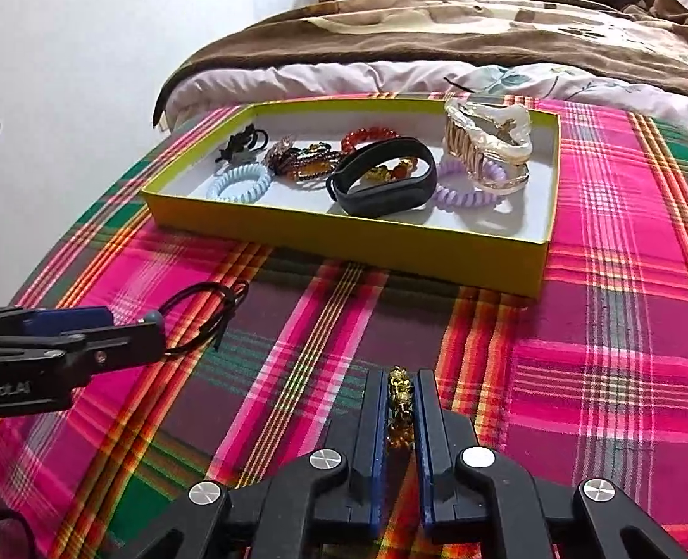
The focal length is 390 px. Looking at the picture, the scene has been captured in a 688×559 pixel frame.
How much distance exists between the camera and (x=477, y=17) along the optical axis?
87.4cm

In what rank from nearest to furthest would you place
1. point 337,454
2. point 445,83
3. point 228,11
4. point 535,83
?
point 337,454 < point 535,83 < point 445,83 < point 228,11

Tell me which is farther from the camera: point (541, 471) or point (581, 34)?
point (581, 34)

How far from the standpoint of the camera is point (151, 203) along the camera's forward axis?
26.7cm

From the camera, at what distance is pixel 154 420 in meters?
0.16

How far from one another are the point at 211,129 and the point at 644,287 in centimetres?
45.2

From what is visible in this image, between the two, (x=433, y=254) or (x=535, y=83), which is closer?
(x=433, y=254)

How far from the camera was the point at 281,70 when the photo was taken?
0.70m

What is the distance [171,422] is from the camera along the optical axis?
16.1 centimetres

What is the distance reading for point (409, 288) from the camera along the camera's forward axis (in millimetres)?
188

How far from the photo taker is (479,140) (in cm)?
19.2

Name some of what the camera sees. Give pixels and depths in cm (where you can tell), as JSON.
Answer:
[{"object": "unmade bed", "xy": [526, 42], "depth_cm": 66.8}, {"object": "gold bead bracelet", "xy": [400, 405]}, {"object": "plaid-covered table", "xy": [621, 366], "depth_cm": 13.0}]

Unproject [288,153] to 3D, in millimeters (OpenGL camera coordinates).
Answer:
(-43, 93, -279)

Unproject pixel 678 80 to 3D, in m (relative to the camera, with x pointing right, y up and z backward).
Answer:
(0.670, 0.426, -0.499)

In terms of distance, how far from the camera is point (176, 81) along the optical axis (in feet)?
2.60

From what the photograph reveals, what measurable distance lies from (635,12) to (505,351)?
82.95 inches

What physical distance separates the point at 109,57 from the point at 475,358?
64.49 inches

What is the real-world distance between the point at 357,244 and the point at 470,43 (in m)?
0.72
